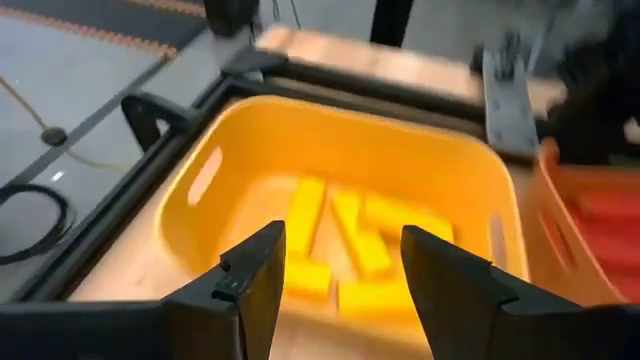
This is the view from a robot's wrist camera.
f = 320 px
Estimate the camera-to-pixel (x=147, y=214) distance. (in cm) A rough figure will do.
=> About 27 cm
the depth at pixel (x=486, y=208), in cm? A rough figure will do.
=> About 23 cm
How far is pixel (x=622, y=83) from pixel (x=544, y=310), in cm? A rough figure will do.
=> About 30 cm
